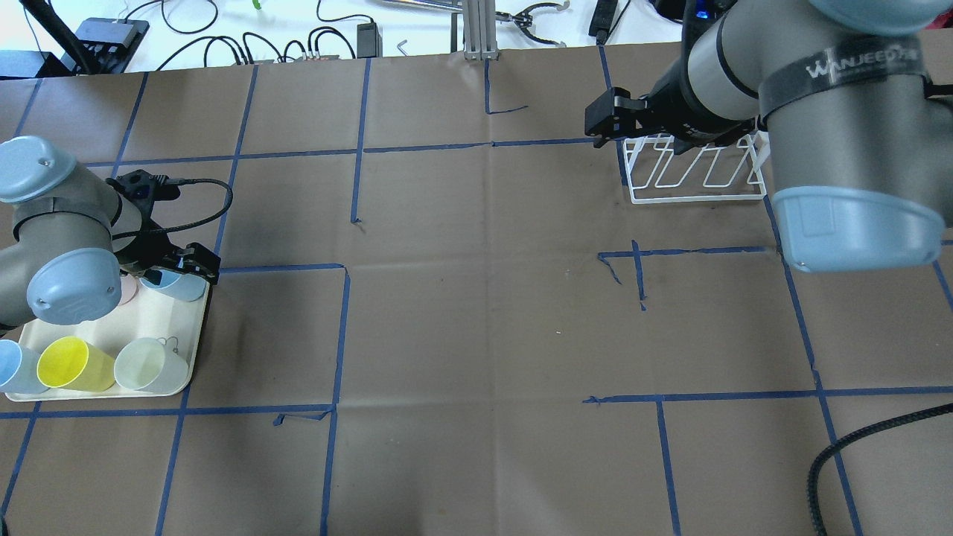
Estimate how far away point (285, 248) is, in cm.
91.5
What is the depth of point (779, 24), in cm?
29.6
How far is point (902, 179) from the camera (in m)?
0.265
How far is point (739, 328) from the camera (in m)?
0.812
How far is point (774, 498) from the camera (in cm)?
71.6
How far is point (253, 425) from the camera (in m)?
0.794
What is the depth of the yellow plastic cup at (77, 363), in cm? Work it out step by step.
Edges: (39, 358), (115, 368)
Physical size ≈ 11.8 cm
Size in pixels = √((115 - 39)² + (368 - 358)²) = 77 px
Focal length ≈ 520 px
Depth = focal length × physical size / size in pixels = 520 × 11.8 / 77 = 79.7 cm
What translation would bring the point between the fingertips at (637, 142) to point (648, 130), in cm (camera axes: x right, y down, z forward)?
-1.6, 0.9, -8.6
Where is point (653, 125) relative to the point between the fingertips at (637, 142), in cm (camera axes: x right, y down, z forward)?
-1.2, 0.5, -8.8
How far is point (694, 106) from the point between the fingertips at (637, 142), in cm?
16.2
